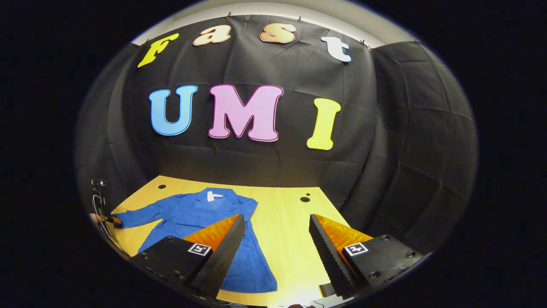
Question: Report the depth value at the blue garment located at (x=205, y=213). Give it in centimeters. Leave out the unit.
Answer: 51.1

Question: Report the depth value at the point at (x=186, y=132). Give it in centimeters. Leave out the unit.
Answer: 64.0

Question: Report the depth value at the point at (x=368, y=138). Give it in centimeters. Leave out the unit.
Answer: 79.6

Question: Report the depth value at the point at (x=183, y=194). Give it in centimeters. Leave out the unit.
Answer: 60.9

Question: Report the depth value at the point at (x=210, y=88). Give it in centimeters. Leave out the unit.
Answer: 56.8

